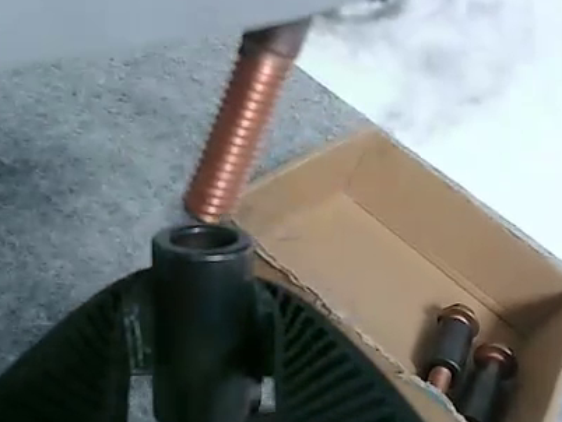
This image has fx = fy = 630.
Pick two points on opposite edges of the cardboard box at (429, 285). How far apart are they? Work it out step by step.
Real size ≈ 15.3 cm
Endpoints: (304, 160), (557, 413)
Size in the image = sqrt((557 - 304)^2 + (413 - 160)^2) = 358 px
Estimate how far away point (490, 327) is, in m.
0.352
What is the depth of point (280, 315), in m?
0.112
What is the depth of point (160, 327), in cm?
11.0
